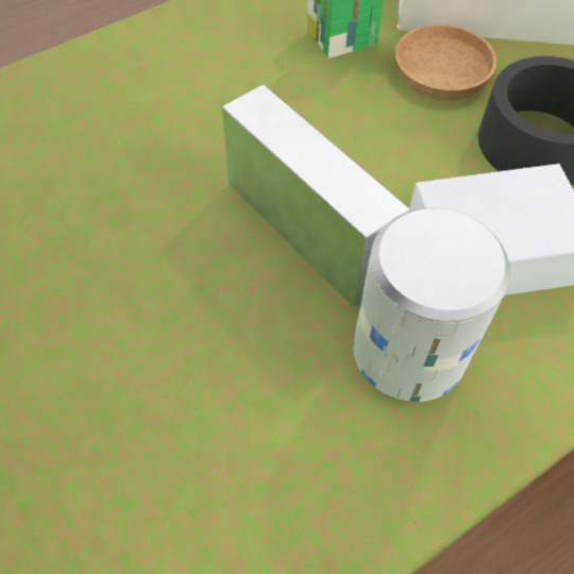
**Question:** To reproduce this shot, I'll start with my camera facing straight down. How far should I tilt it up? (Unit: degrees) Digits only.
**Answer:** 33

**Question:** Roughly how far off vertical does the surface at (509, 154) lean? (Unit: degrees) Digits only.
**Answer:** 0

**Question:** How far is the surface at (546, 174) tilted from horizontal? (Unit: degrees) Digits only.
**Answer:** 0

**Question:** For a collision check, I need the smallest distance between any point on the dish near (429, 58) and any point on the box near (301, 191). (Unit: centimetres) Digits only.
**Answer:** 15.0

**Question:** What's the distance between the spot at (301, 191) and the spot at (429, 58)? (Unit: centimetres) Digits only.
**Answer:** 25.2

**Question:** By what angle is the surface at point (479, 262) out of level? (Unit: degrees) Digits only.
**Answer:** 0

